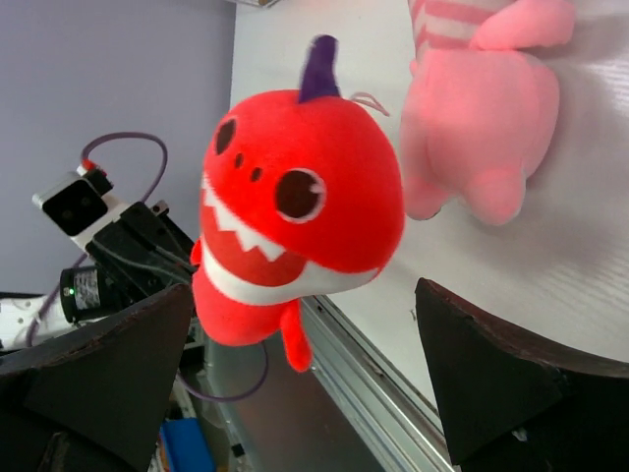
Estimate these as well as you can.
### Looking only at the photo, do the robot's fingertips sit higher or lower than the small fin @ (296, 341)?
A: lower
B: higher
B: higher

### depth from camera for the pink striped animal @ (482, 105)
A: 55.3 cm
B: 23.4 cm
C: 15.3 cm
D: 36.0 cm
B: 23.4 cm

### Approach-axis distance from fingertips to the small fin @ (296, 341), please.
1.2 cm.

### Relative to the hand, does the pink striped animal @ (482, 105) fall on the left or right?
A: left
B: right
B: right

